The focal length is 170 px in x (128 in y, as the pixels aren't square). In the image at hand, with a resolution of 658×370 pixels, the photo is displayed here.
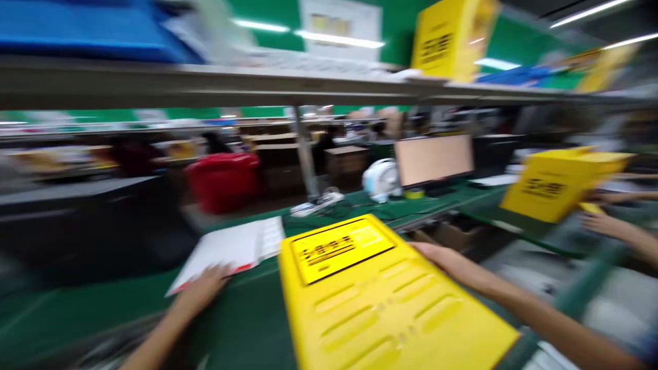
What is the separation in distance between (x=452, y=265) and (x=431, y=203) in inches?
25.41

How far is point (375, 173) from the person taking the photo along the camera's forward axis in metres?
0.79

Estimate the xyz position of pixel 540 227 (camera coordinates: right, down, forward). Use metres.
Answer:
(0.765, 0.207, 0.509)

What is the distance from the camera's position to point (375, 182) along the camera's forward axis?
2.623ft

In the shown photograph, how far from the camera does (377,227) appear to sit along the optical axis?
0.37m

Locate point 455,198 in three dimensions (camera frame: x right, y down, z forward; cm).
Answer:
(65.6, 9.6, 78.7)

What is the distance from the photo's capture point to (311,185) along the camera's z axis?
2.985ft

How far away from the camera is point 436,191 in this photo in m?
0.91

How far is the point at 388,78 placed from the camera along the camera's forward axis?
1.622 ft

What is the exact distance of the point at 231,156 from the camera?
2.17m

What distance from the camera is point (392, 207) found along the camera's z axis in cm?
79.5

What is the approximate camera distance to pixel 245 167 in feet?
7.19

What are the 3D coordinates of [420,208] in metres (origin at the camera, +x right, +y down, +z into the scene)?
(0.444, 0.153, 0.757)

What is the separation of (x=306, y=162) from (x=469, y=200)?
0.85 meters
